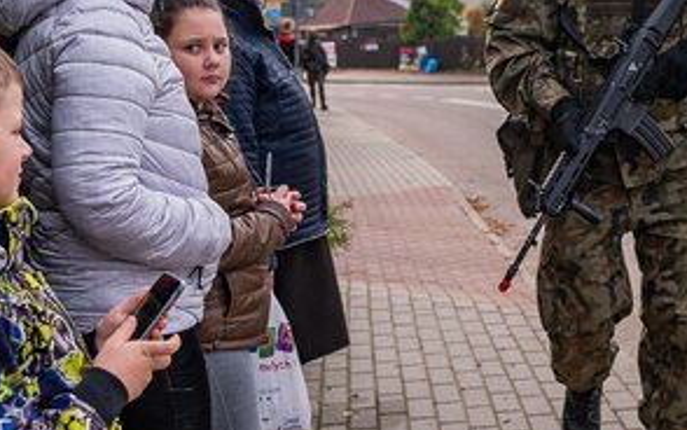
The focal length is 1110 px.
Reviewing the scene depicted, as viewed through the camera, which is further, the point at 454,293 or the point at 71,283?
the point at 454,293

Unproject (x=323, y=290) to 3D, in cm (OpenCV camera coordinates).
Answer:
(-7, 26, 388)

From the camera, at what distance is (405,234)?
31.5 ft

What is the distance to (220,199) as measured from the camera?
8.89 ft

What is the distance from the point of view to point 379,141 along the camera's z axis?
18.5 m

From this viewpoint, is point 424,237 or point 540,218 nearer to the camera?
point 540,218

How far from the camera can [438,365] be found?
18.5 ft

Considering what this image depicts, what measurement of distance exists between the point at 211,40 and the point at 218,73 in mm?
79

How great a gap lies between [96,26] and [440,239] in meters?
7.28

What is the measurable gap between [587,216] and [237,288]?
1388 mm

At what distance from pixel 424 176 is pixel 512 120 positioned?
380 inches

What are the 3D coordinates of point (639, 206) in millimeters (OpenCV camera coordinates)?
(973, -29, 3589)

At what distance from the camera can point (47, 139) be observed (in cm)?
218

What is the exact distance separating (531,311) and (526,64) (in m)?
3.16

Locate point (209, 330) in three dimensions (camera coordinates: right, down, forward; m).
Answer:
(-0.31, 0.27, 2.66)

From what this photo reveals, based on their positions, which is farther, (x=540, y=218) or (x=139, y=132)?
(x=540, y=218)

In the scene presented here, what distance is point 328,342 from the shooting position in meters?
3.87

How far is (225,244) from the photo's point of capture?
230cm

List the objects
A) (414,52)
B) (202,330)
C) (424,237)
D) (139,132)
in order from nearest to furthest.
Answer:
(139,132)
(202,330)
(424,237)
(414,52)

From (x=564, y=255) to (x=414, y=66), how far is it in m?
44.5

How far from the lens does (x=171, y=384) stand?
89.0 inches

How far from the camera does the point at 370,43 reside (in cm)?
5276

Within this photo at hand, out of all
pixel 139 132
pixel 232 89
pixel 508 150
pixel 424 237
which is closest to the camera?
pixel 139 132
